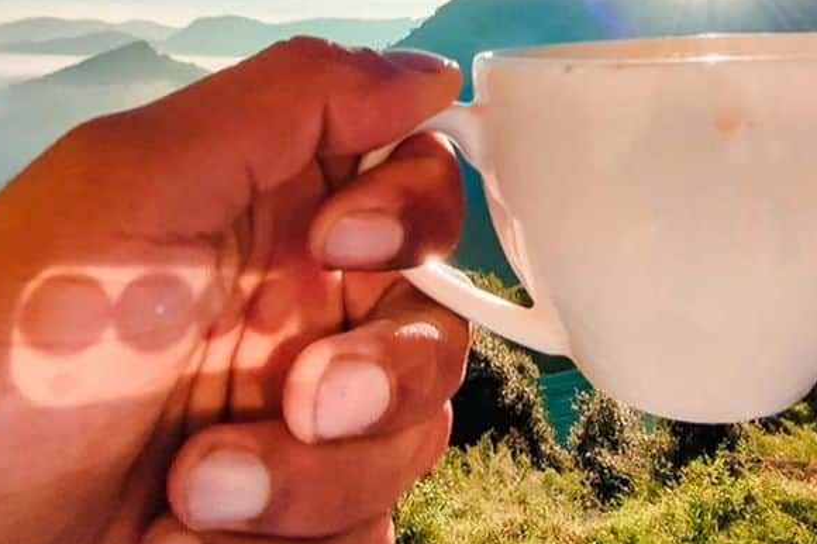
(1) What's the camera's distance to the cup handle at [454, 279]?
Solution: About 23.0 centimeters.
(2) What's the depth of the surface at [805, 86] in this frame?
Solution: The depth is 15.9 centimeters.
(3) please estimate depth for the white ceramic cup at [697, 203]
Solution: Its depth is about 16.3 centimeters.
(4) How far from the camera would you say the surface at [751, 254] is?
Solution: I'd estimate 16.7 centimeters.
